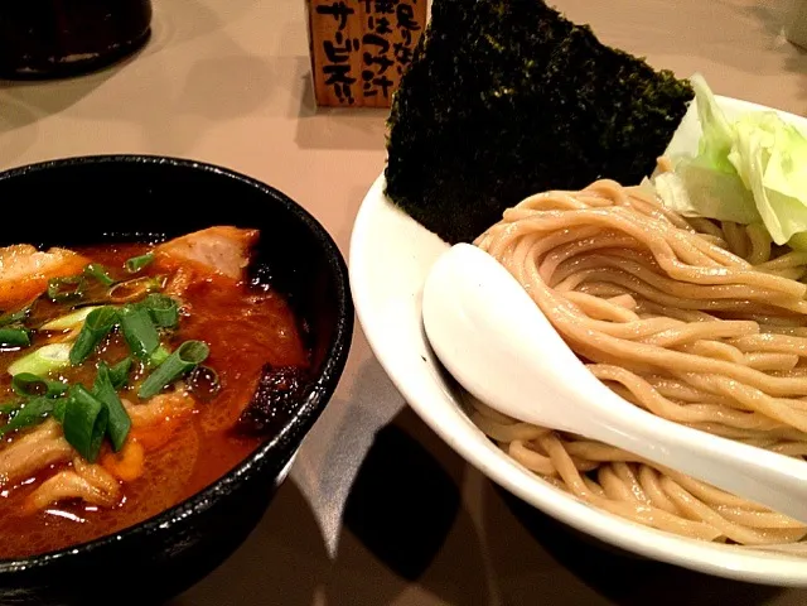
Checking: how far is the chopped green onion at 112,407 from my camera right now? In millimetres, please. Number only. 334
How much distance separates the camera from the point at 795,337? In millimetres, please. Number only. 364
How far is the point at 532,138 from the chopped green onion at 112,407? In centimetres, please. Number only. 18.5
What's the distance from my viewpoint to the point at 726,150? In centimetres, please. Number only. 38.3
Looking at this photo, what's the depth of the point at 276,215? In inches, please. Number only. 15.3
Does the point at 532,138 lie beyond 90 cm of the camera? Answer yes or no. no
